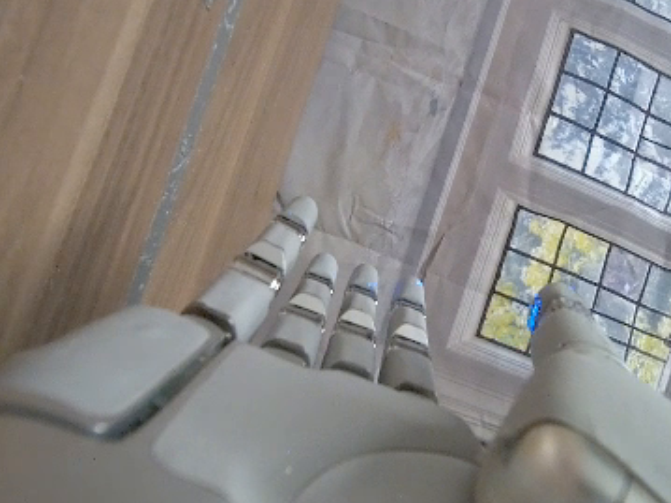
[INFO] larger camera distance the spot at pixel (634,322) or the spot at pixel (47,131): The spot at pixel (634,322).
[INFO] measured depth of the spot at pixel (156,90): 22 cm.
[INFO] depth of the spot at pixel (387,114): 54 cm.
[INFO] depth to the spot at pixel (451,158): 52 cm.
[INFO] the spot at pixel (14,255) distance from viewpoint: 17 cm.
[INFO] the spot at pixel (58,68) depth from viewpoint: 16 cm.
